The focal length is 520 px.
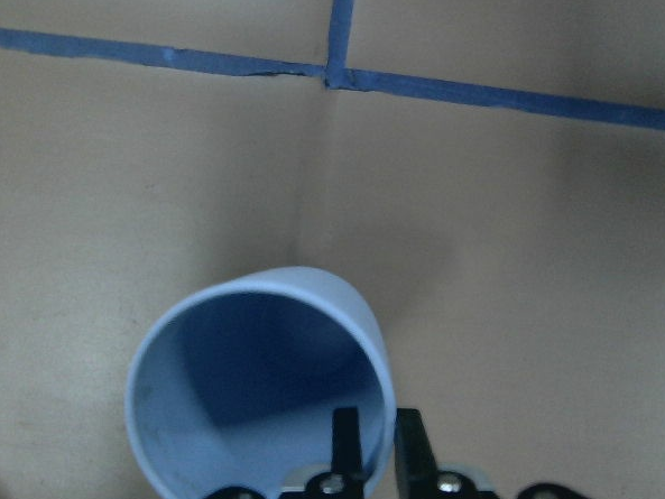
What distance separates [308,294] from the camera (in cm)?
16.2

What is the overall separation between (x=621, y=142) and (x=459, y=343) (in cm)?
12.6

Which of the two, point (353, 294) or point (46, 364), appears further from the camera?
point (46, 364)

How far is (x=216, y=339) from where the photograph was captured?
21.0 cm

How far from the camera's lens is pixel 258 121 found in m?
0.247

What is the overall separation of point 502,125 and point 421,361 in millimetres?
122

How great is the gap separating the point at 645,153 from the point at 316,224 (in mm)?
164

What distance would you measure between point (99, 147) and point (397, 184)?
14.3cm

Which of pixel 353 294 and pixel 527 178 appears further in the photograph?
pixel 527 178

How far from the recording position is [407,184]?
24.9 cm

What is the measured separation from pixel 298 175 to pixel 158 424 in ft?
0.425

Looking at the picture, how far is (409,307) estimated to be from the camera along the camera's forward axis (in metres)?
0.254

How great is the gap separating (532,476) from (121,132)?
26.3 centimetres

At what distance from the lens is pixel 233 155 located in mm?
248

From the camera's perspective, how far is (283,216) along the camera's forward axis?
251 millimetres

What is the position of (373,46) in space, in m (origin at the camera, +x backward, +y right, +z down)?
(-0.244, 0.020, -0.096)

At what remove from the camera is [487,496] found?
0.114m

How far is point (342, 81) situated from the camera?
0.804 ft

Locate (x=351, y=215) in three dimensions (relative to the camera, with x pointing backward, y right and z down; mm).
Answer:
(-250, 9, -16)

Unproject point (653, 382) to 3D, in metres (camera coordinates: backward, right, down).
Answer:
(-0.257, 0.161, 0.067)

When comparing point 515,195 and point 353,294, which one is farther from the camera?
point 515,195
